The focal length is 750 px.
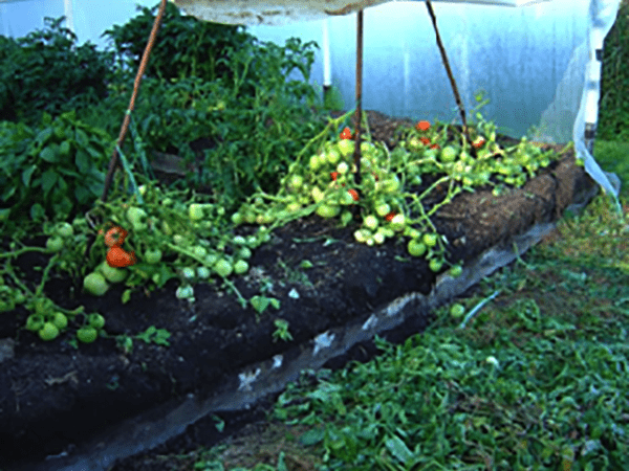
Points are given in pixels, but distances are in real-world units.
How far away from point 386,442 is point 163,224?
127 centimetres

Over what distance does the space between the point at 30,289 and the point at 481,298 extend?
206 cm

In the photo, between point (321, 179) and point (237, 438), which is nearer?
point (237, 438)

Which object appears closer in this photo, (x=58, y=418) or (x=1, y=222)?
(x=58, y=418)

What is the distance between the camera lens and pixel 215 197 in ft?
12.2

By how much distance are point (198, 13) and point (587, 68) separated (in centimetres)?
291

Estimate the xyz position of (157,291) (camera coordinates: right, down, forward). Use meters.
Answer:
(-0.61, 0.22, 2.91)

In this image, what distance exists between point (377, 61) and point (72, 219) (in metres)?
3.48

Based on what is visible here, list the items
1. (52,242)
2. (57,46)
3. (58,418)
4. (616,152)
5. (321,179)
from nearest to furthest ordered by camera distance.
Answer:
(58,418) < (52,242) < (321,179) < (57,46) < (616,152)

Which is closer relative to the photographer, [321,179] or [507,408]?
[507,408]

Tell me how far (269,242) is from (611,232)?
89.3 inches

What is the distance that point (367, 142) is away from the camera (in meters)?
4.11

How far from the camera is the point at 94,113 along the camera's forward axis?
4.40 m

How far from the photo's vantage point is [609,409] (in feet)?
8.14

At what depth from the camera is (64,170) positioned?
9.73 feet

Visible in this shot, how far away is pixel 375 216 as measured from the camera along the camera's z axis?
11.7 feet

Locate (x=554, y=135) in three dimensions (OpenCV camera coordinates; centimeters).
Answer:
(166, -69, 521)

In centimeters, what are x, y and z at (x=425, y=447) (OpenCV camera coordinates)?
(34, 65, 231)

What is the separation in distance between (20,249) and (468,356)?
69.9 inches

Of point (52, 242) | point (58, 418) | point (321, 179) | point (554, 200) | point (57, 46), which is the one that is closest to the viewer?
point (58, 418)

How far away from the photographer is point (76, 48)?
18.2ft

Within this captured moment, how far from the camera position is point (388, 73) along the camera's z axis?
6023mm

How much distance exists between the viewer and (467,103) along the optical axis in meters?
5.46
